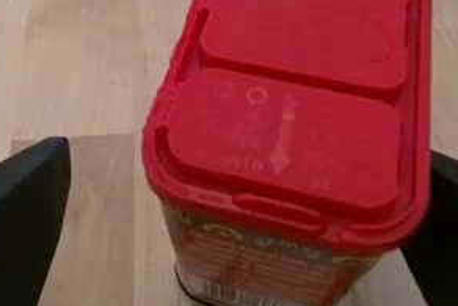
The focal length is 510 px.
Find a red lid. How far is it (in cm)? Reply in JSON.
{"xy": [287, 127], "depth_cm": 8.1}
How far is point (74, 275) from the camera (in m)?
0.15
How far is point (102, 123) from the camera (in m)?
0.18
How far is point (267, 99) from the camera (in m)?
0.08
